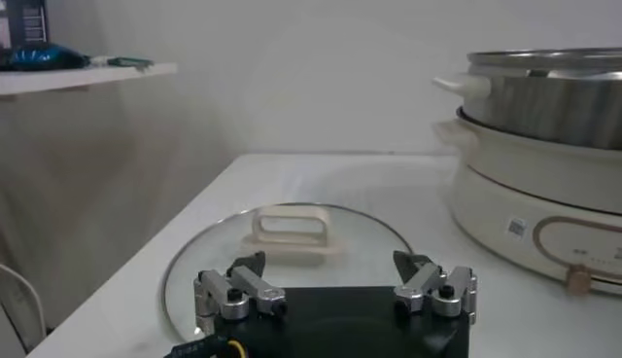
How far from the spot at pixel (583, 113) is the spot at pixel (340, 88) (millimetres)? Roughly 486 millimetres in a straight line.
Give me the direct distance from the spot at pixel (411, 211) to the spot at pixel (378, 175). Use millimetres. roughly 147 millimetres
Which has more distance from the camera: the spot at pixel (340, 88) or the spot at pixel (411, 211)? Looks like the spot at pixel (340, 88).
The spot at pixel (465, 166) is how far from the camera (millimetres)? I'd say 397 millimetres.
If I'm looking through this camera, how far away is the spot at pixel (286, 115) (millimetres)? Roughly 733 millimetres.
